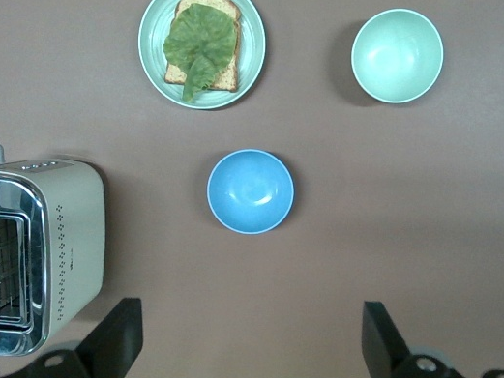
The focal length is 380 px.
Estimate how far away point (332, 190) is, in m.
0.638
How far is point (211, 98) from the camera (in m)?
0.609
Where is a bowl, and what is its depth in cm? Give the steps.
Pixel: (397, 52)
Edge pixels: (397, 9), (397, 102)
Apparent span = 102 - 9 = 93 px
Real span ≈ 13.7 cm
Distance = focal length · real span / apparent span = 380 · 13.7 / 93 = 56.0 cm
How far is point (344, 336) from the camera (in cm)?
67.5
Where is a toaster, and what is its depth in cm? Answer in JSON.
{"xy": [34, 212], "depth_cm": 46.8}
